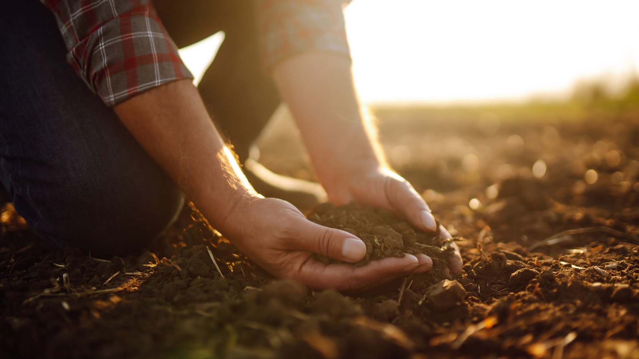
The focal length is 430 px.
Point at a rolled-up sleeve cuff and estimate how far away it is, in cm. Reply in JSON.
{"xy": [127, 57], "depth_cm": 38.8}
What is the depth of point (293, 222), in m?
0.350
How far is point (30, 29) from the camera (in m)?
0.459
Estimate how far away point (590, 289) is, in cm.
34.5
